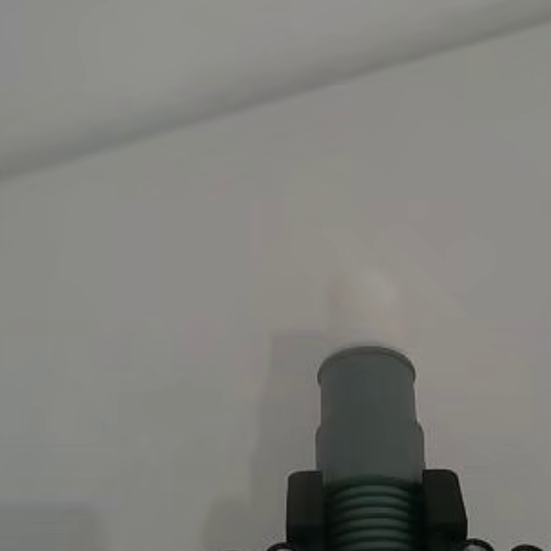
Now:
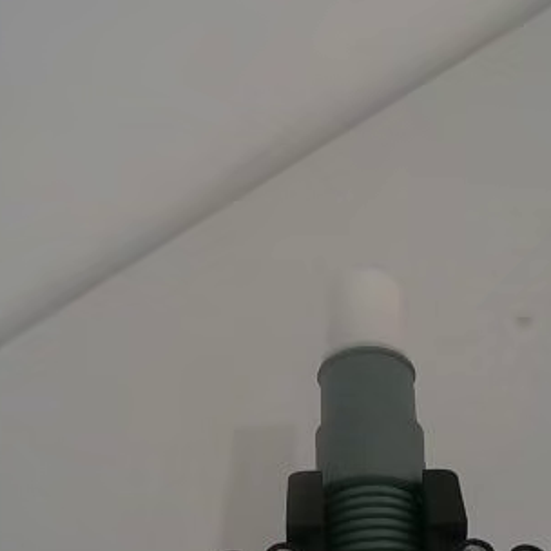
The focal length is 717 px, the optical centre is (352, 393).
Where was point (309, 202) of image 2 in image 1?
[502, 46]
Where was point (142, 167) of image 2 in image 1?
out of view
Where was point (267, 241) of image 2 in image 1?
[446, 78]
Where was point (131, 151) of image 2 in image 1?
out of view
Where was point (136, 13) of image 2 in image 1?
out of view
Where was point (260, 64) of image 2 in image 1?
out of view
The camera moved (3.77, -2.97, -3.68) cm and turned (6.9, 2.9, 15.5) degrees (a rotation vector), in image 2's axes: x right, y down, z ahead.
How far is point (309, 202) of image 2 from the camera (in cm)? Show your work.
Match in image 1: (502, 46)
Lens distortion: small
Corrected for the turn = (502, 46) rotated by (-6.9, -2.9, -15.5) degrees = (377, 127)
Shift in y = 127 - 202 = -75 px
Pixels from centre = 127 - 393 = -266 px
Depth = (focal length * move down - pixels from centre * move ahead) / shift = (717 * (-2.97) - (-266) * (-3.68)) / (-75) = (-2129.49 - 978.88) / (-75) = -3108.37 / (-75) = 41.4 cm
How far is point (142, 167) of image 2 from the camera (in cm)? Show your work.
Match in image 1: out of view, so can't triangulate
Estimated depth: about 39.7 cm
